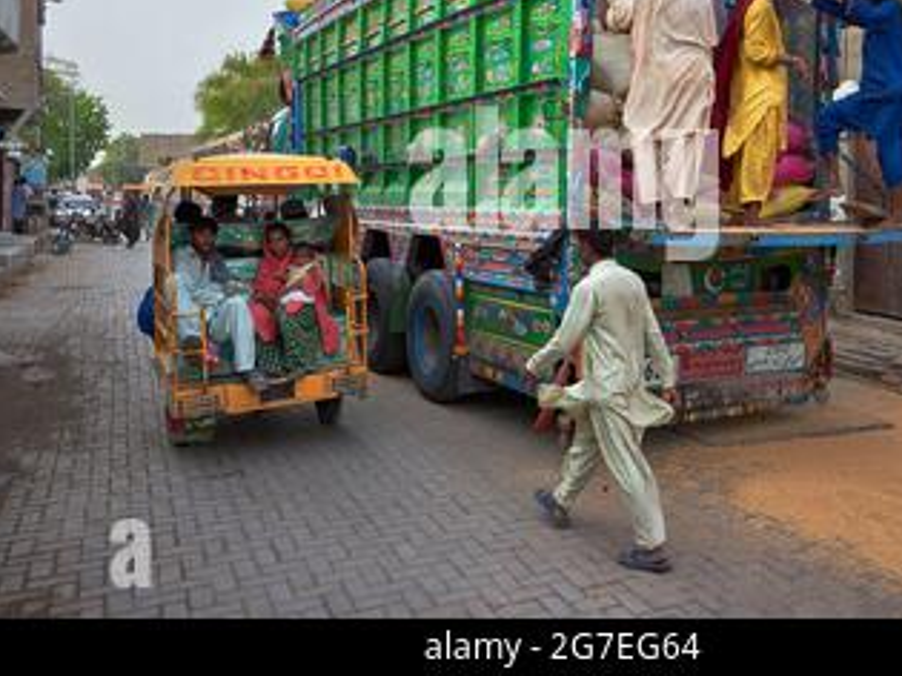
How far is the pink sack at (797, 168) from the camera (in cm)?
600.0
